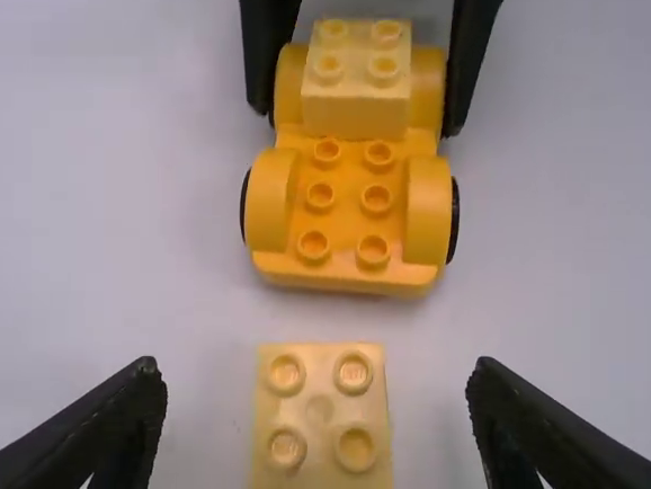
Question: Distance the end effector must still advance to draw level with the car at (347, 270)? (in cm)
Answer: 3.2cm

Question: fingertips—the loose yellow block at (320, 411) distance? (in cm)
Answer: 1.2cm

